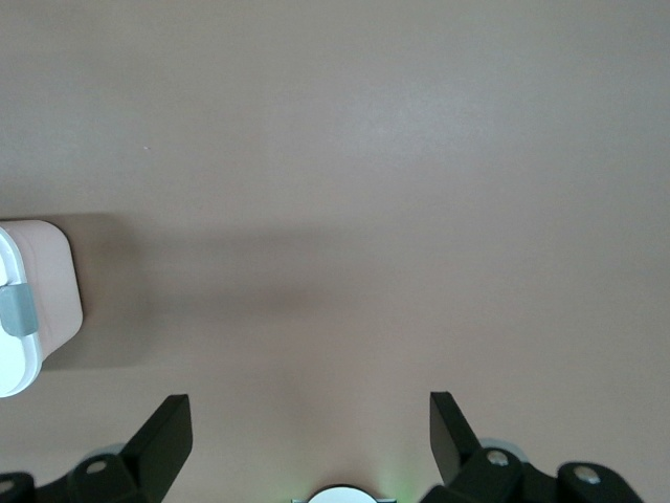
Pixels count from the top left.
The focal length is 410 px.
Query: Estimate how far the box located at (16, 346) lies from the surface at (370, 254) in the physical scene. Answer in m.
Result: Roughly 0.484 m.
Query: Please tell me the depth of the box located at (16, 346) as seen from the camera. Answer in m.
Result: Roughly 0.506 m.
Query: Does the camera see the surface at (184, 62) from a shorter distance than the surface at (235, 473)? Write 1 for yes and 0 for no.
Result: 1
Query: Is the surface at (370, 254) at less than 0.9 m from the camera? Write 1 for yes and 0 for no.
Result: 1
